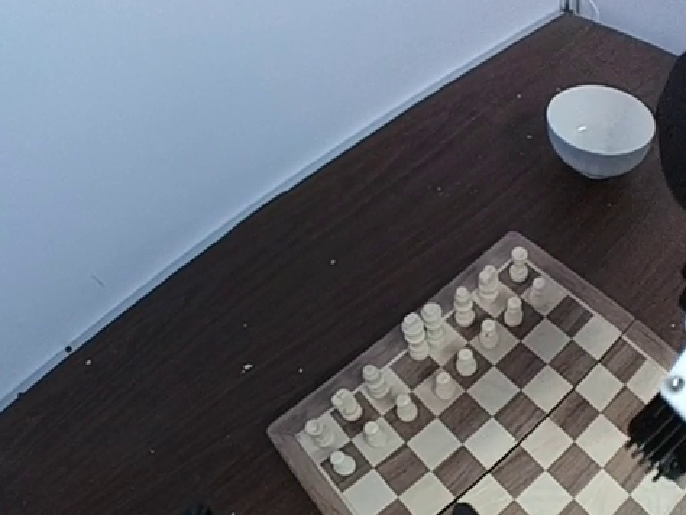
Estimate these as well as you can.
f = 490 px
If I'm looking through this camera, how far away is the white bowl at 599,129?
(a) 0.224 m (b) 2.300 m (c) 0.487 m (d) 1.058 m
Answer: c
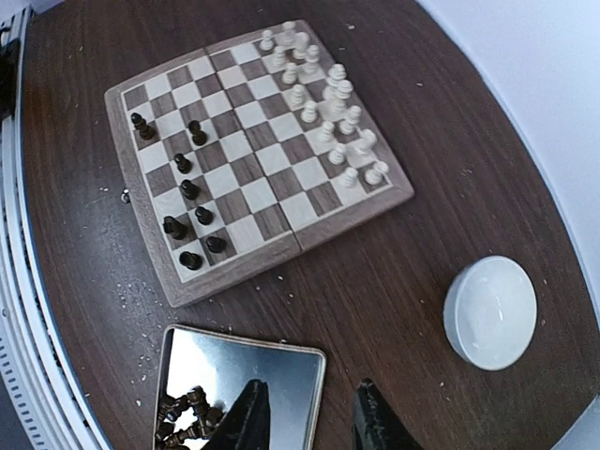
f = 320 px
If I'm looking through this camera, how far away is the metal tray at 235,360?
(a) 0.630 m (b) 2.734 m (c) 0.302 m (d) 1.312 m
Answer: c
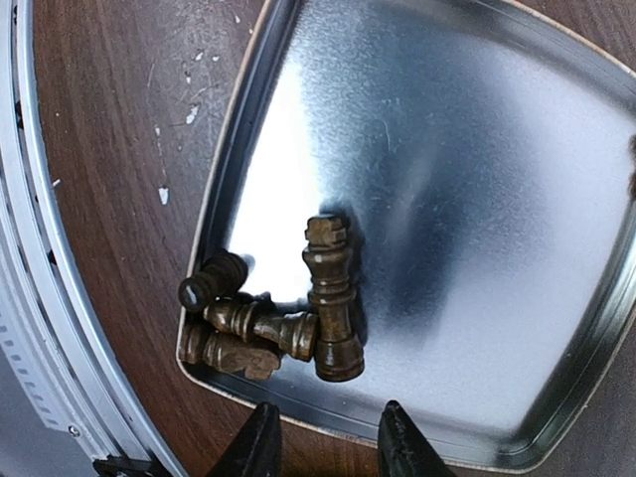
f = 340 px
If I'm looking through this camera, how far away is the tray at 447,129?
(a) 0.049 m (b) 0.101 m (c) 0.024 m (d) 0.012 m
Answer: b
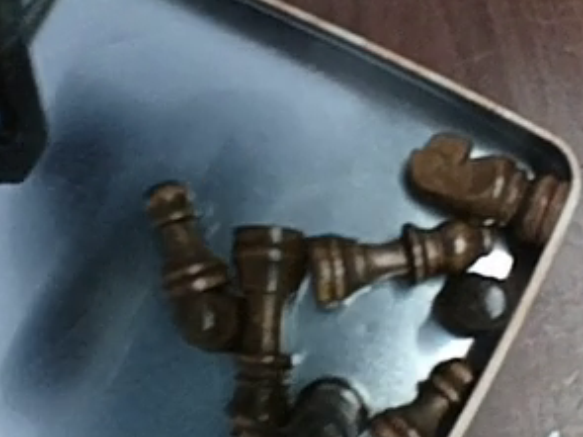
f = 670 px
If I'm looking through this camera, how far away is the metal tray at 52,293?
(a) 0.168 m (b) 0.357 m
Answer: a
